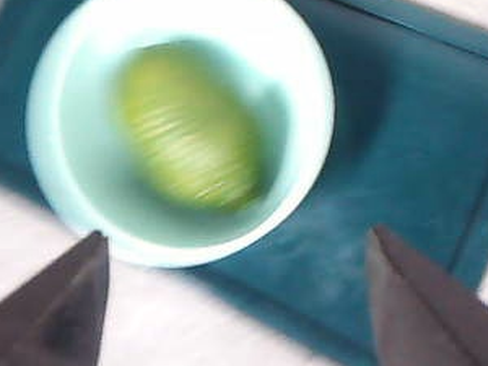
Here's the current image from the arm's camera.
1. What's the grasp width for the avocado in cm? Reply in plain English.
It's about 5.3 centimetres across.
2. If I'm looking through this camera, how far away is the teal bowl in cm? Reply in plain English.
30.9 centimetres or so.
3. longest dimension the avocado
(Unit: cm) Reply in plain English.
I'd put the avocado at 7.5 centimetres.
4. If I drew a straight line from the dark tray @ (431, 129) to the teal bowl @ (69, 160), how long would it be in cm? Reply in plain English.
It comes to 16.0 centimetres.
